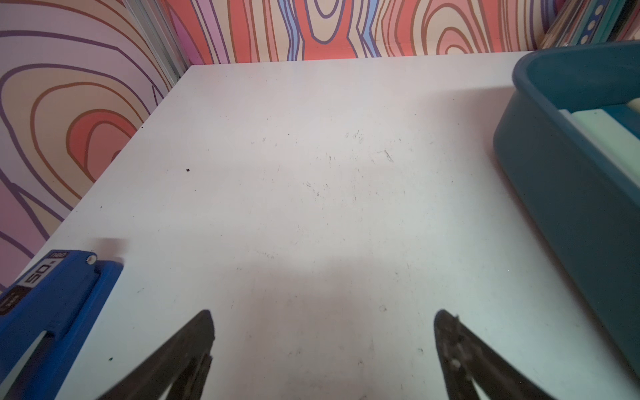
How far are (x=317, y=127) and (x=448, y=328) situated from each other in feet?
0.74

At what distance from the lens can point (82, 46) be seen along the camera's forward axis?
10.64 inches

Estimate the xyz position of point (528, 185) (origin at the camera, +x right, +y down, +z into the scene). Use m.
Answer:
(0.154, -0.008, 0.165)

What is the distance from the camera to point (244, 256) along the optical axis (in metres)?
0.18

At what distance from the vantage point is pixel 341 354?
0.444ft

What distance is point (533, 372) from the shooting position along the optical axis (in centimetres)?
12.0

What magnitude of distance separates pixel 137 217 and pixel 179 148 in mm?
91

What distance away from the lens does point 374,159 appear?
22.7 centimetres

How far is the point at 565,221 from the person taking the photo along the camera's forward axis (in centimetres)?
13.5

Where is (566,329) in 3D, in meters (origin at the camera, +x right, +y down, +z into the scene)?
(0.144, 0.073, 0.130)

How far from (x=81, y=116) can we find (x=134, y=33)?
15.2 centimetres

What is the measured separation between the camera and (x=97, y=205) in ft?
0.73

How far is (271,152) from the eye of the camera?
247 millimetres

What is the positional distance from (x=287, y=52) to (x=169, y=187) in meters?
0.30

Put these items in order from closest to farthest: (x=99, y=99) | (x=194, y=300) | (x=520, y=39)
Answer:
(x=194, y=300), (x=99, y=99), (x=520, y=39)

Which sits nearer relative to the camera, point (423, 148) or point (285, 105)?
point (423, 148)

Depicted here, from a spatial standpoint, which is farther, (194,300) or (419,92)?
(419,92)

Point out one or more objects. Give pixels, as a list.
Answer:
- blue-and-black stapler (48,311)
